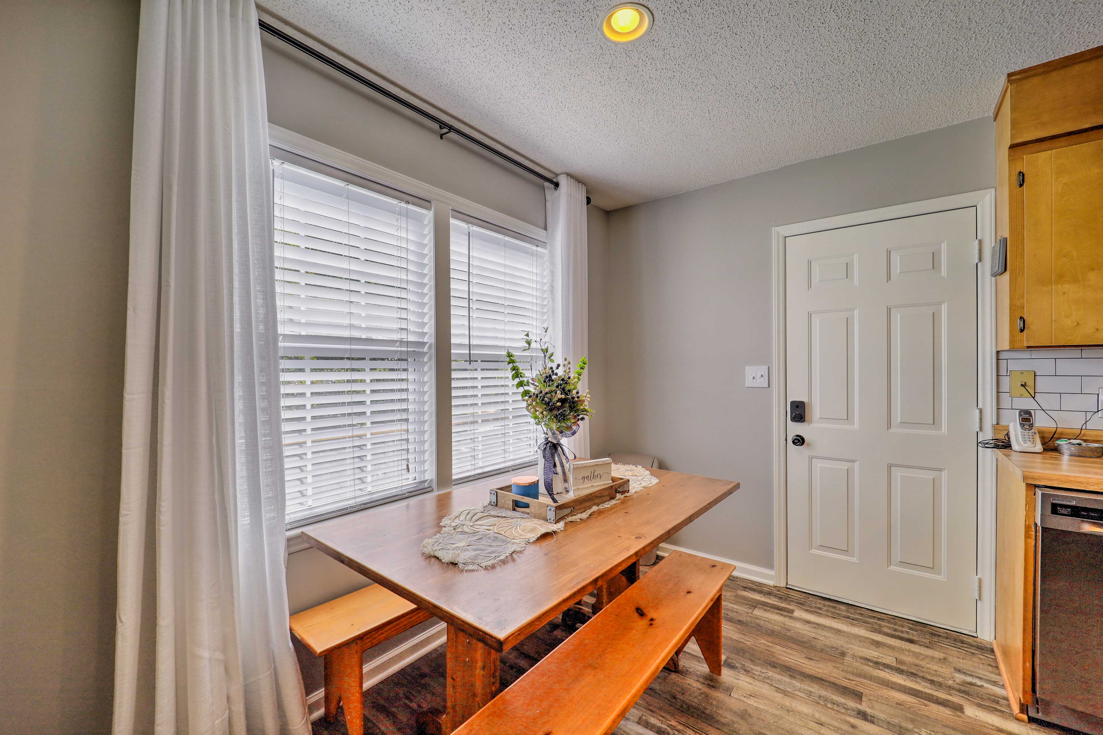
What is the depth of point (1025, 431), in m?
1.97
